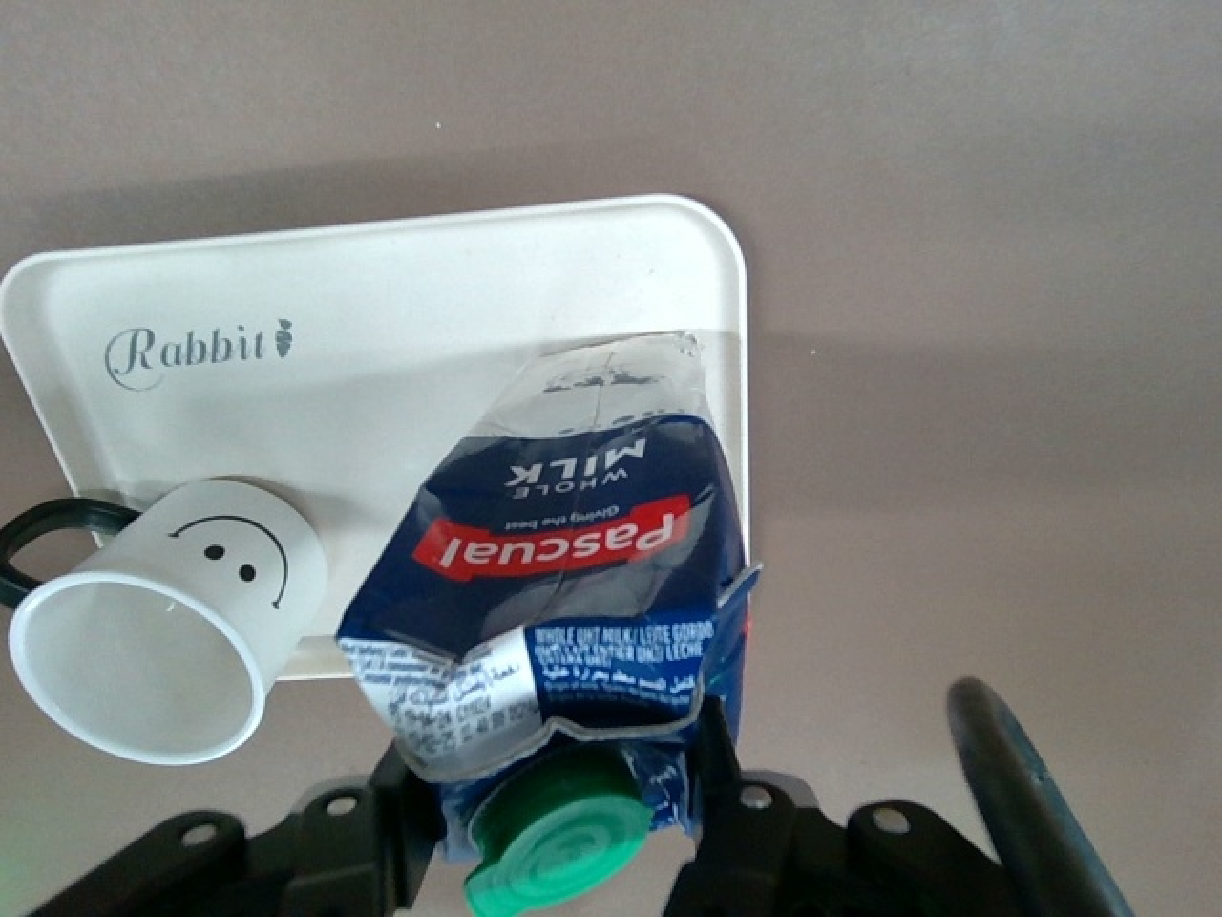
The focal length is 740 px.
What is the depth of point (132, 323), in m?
0.308
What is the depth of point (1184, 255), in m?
0.294
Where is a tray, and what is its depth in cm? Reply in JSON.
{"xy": [312, 363], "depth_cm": 31.3}
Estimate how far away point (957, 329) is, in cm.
30.9
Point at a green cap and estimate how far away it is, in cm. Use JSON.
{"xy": [562, 826], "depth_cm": 12.6}
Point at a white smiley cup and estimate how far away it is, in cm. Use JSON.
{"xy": [149, 650], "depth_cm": 31.8}
